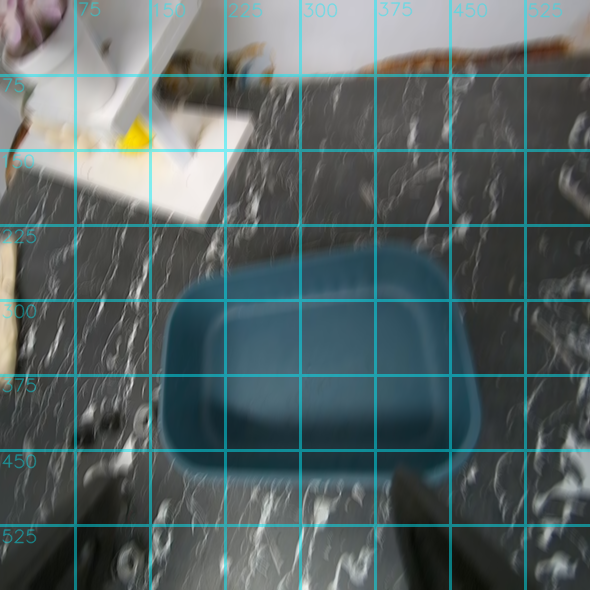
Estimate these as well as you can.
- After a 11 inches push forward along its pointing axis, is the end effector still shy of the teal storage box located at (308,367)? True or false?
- False
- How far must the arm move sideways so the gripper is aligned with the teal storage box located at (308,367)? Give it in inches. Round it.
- 2 inches right
